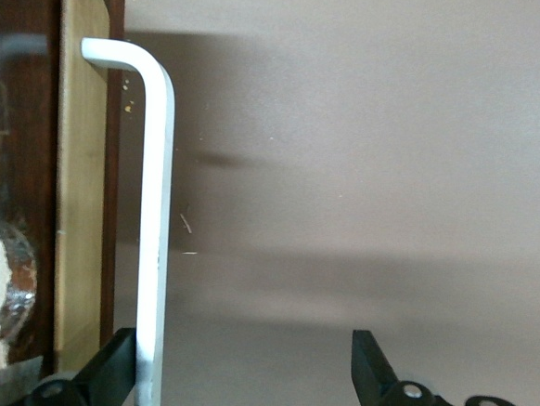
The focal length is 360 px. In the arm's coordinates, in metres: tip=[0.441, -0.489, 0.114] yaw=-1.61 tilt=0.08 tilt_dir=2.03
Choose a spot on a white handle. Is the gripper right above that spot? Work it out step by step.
White handle: pixel (105, 53)
Spot straight below the gripper: (267, 261)
Offset right in the image ≈ -0.047 m
Offset up in the image ≈ 0.121 m
Image right, in the arm's axes = (cos(yaw), sin(yaw)) = (cos(-1.61), sin(-1.61)) = (-0.039, -0.999)
Image up, in the arm's axes = (-sin(yaw), cos(yaw)) = (0.999, -0.039)
Move = offset right × image right + offset up × image up = -0.047 × (-0.039, -0.999) + 0.121 × (0.999, -0.039) = (0.123, 0.042) m
New position = tip + move = (0.441, -0.489) + (0.123, 0.042) = (0.564, -0.447) m
Length of the move = √(0.123² + 0.042²) = 0.130 m
Lined up (within 0.02 m)? 0.130 ≥ 0.02, so no
